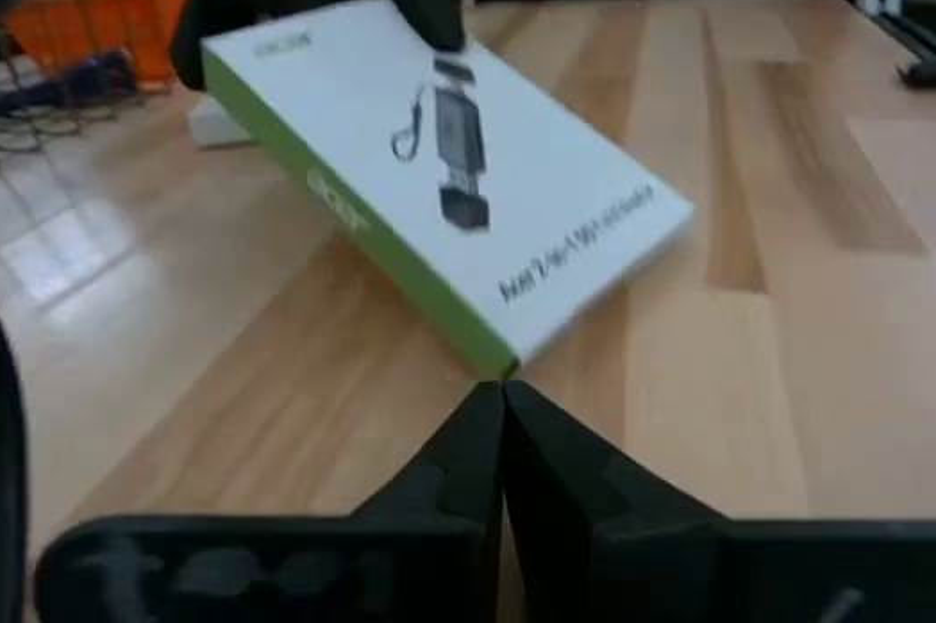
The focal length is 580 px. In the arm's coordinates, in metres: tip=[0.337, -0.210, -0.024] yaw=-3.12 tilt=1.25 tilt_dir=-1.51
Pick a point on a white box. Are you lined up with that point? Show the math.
White box: at (495, 204)
Going straight down, the gripper lands at: (512, 466)
Gap right in the picture ≈ 0.001 m
Gap up in the picture ≈ 0.059 m
Picture right, in the arm's axes = (cos(yaw), sin(yaw)) = (cos(-3.12), sin(-3.12)) = (-1.000, -0.022)
Picture up, in the arm's axes = (-sin(yaw), cos(yaw)) = (0.022, -1.000)
Move = gap right * picture right + gap up * picture up = 0.001 * (-1.000, -0.022) + 0.059 * (0.022, -1.000) = (0.000, -0.059) m
New position = tip + move = (0.337, -0.210) + (0.000, -0.059) = (0.337, -0.269) m
Length of the move = sqrt(0.000^2 + (-0.059)^2) = 0.059 m
Lined up (within 0.02 m)? 0.059 >= 0.02, so no
